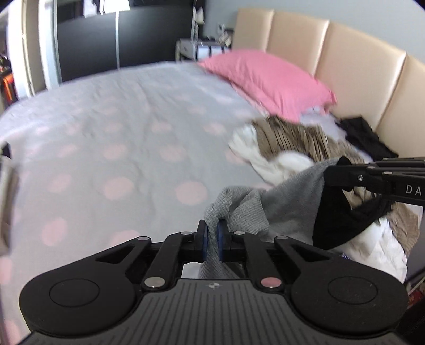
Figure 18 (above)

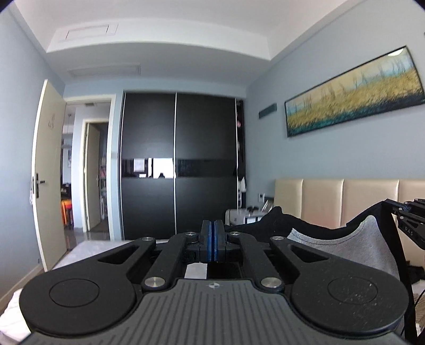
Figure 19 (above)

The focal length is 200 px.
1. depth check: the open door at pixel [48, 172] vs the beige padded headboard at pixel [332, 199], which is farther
the open door
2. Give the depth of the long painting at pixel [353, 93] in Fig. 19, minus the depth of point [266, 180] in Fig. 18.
25 inches
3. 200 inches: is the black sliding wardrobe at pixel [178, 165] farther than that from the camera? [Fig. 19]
no
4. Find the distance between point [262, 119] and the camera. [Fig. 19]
about 99 inches
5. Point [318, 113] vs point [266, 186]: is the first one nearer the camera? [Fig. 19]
yes
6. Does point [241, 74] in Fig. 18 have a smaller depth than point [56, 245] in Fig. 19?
yes
